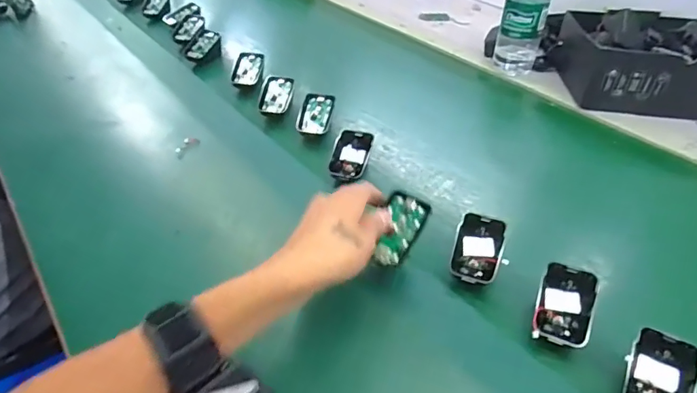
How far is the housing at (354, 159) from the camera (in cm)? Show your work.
Opposite edges: (358, 131), (344, 182)
True size ≈ 6.4 cm
Size in the image = √((358 - 344)² + (182 - 131)²) = 53 px
Focal length ≈ 470 px
Distance from the camera = focal length × true size / size in the image = 470 × 6.4 / 53 = 56.8 cm
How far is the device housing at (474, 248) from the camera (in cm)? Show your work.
Opposite edges: (485, 216), (471, 284)
True size ≈ 6.6 cm
Size in the image = √((485 - 471)² + (284 - 216)²) = 69 px
Distance from the camera = focal length × true size / size in the image = 470 × 6.6 / 69 = 45.0 cm
